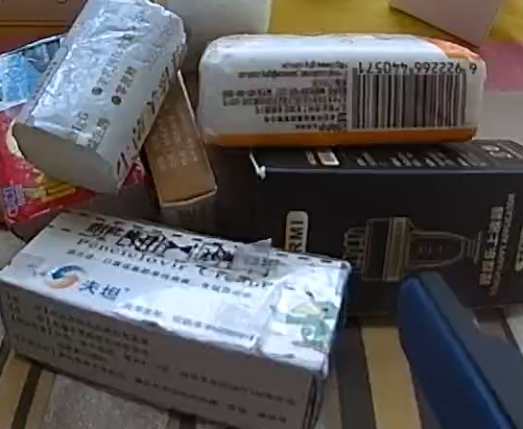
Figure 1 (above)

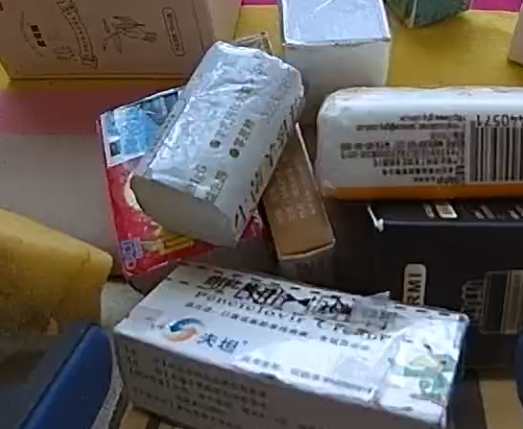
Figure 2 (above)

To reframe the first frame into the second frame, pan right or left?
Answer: left
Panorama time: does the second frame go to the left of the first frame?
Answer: yes
